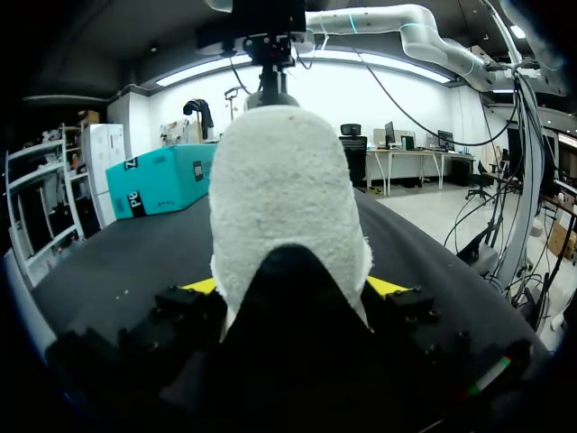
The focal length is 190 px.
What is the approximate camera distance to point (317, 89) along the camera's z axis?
2.76 m

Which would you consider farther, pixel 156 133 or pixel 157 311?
pixel 156 133

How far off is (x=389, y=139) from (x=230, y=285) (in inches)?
136.59

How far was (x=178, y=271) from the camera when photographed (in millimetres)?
172

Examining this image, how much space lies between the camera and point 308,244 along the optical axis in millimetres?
63

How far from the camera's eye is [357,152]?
2309 mm

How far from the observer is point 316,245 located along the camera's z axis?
6.4cm

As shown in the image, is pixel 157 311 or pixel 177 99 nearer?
pixel 157 311

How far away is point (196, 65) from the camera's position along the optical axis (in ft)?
6.61

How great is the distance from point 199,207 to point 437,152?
3893 millimetres

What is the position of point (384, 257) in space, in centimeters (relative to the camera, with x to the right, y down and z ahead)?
(8.9, 4.4, 16.6)

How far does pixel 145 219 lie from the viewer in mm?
369

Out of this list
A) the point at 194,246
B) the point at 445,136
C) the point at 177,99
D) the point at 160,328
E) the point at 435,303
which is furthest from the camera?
the point at 445,136

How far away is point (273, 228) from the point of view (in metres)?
0.06

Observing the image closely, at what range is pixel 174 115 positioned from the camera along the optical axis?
2691 millimetres

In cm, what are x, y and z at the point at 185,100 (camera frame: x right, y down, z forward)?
(-195.8, -203.4, 261.1)

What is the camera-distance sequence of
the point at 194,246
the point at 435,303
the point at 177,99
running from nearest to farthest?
the point at 435,303 → the point at 194,246 → the point at 177,99

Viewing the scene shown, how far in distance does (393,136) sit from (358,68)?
148.0cm

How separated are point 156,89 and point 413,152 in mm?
4834

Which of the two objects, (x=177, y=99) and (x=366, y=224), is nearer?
(x=366, y=224)

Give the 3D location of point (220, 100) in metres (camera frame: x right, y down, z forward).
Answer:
(-1.237, -1.910, 2.676)

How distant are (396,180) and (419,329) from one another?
4003 millimetres

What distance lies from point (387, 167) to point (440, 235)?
1961 mm
